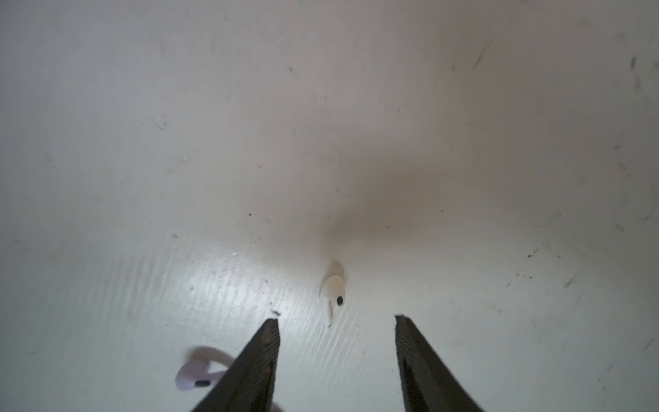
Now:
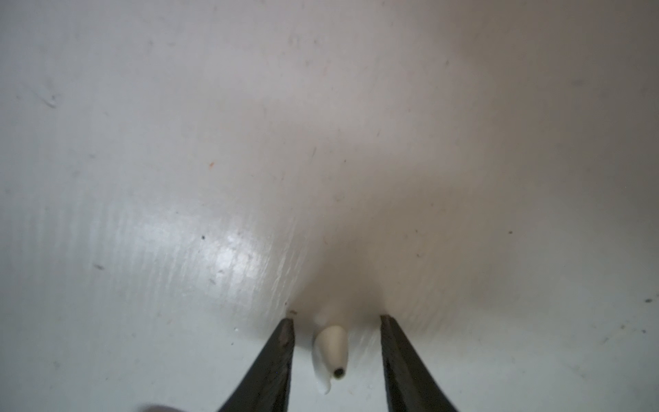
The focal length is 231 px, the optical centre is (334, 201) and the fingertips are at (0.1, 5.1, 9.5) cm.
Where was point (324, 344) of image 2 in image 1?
[330, 285]
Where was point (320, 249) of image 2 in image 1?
[325, 222]
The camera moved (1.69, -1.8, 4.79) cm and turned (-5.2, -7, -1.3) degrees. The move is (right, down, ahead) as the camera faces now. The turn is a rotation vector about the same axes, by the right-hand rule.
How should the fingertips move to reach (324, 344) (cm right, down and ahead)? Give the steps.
Same point in image 1: (330, 285)
Lens distortion: small
Without the rotation = (330, 285) rotated by (5.2, 7, 1.3) degrees = (356, 262)
Parallax in y = 262 - 344 = -82 px
Pixels from centre = 262 - 201 = 61 px
Depth = (focal length * move down - pixels from centre * move ahead) / parallax = (231 * (-1.8) - 61 * 4.79) / (-82) = (-415.8 - 292.19) / (-82) = -707.99 / (-82) = 8.6 cm
Right of the camera ≈ -0.4 cm
Down from the camera ≈ 5.0 cm
From the fingertips = (right, down, depth) - fingertips = (-0.4, 5.0, 8.6) - (0.1, 5.1, 9.5) = (-0.5, -0.1, -0.9) cm
Between the fingers? yes
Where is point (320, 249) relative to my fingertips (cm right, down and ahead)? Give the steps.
Same point in image 1: (325, 222)
Lens distortion: small
Without the rotation = (325, 222) rotated by (5.2, 7, 1.3) degrees = (353, 201)
Parallax in y = 201 - 249 = -48 px
Pixels from centre = 201 - 201 = 0 px
Depth = (focal length * move down - pixels from centre * move ahead) / parallax = (231 * (-1.8) - 0 * 4.79) / (-48) = (-415.8 - 0) / (-48) = -415.8 / (-48) = 8.7 cm
Right of the camera = (x - centre x) * depth / focal length = (320 - 334) * 8.7 / 231 = -0.5 cm
Down from the camera = (y - centre y) * depth / focal length = (249 - 201) * 8.7 / 231 = 1.8 cm
From the fingertips = (right, down, depth) - fingertips = (-0.5, 1.8, 8.7) - (0.1, 5.1, 9.5) = (-0.6, -3.3, -0.8) cm
Between the fingers? no
